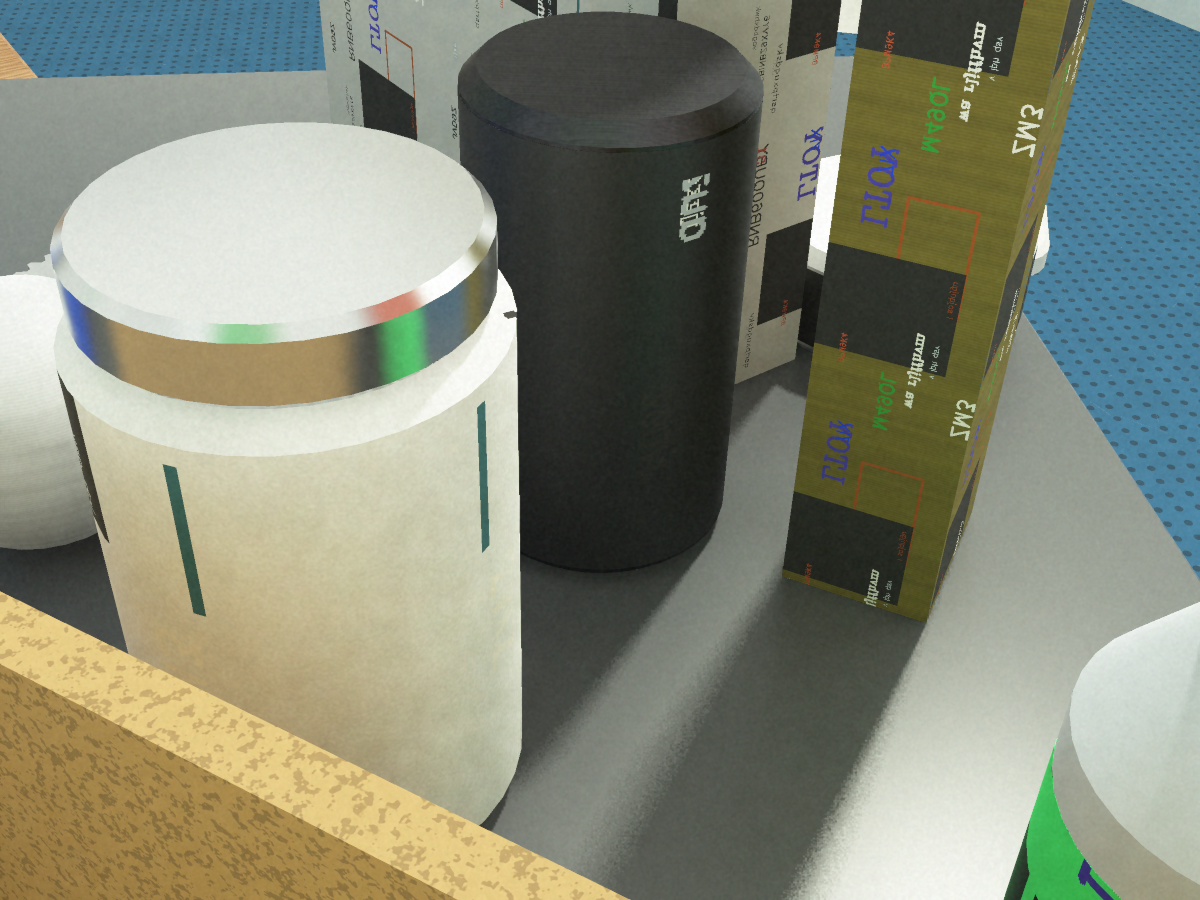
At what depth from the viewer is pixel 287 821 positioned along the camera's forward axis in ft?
0.51

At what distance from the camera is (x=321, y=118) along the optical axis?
562mm

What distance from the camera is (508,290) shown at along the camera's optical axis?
0.821 ft

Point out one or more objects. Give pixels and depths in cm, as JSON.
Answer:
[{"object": "can", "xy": [618, 270], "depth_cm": 30.1}]

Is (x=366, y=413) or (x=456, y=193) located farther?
(x=456, y=193)

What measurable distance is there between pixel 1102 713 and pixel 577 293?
144mm

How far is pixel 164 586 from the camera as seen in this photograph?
0.773ft

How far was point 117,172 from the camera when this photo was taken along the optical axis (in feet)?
0.79

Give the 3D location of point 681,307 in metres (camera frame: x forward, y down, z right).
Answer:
(0.312, -0.031, 0.018)

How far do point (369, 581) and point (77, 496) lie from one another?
0.13 metres

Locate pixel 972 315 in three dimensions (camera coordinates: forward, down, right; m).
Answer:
(0.296, -0.028, 0.077)

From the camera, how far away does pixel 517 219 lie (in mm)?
301

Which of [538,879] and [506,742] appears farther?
[506,742]

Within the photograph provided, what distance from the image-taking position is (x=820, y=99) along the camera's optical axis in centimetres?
38.2

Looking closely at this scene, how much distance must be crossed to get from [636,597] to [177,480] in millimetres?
157

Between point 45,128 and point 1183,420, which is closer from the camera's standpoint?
point 45,128

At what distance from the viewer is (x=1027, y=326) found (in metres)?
0.46

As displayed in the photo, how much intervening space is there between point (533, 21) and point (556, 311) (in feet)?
0.23
